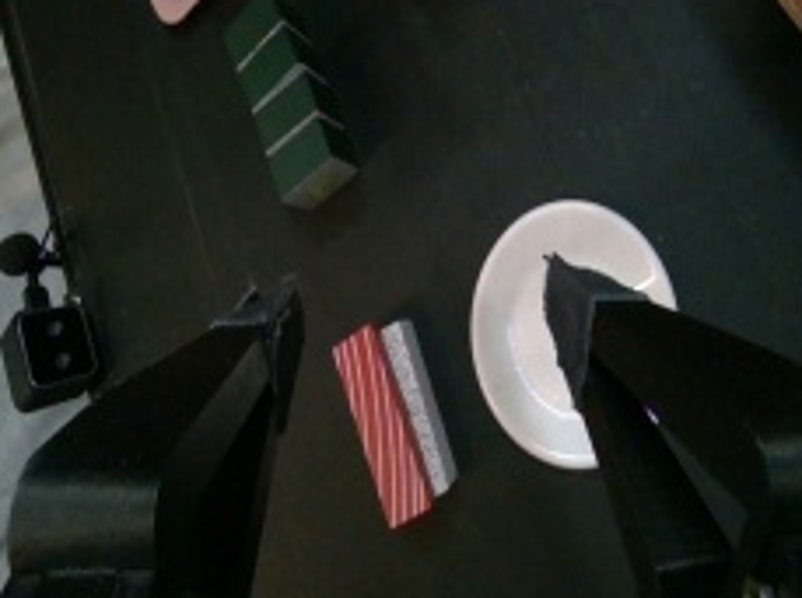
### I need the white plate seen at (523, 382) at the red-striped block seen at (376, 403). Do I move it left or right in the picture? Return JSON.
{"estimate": "left"}

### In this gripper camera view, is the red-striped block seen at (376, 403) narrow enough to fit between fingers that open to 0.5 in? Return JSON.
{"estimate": false}

